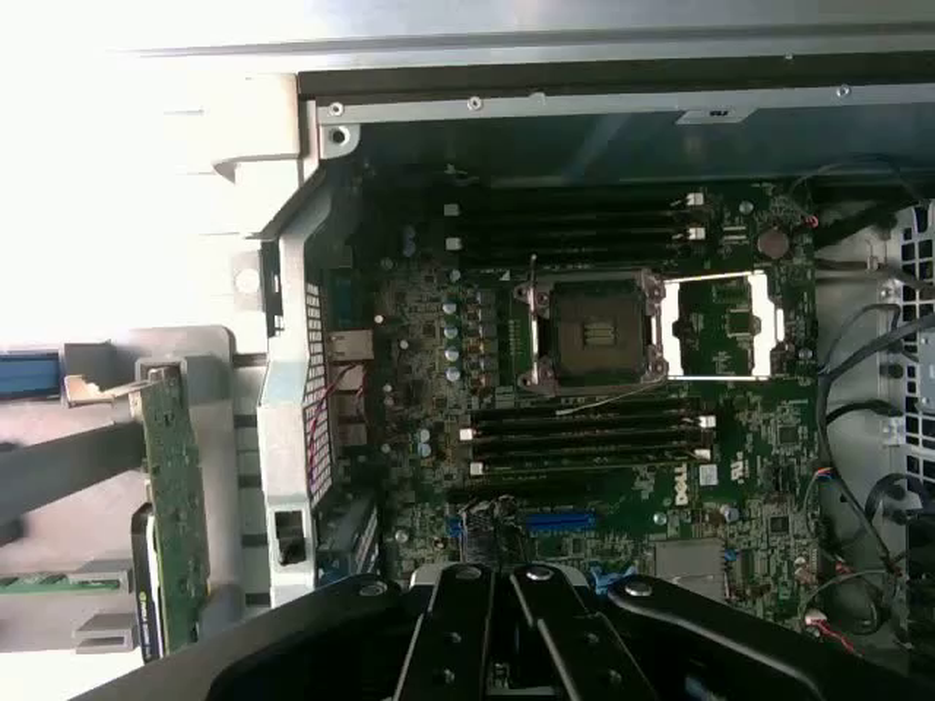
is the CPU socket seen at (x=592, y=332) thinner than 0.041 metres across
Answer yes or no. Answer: no
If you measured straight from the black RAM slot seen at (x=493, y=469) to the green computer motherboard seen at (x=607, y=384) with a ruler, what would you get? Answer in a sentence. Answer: Going straight from the black RAM slot seen at (x=493, y=469) to the green computer motherboard seen at (x=607, y=384) covers 0.089 metres.
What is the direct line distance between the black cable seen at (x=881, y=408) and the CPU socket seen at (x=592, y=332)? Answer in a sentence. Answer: Measured in 3D, the distance from the black cable seen at (x=881, y=408) to the CPU socket seen at (x=592, y=332) is 0.206 metres.
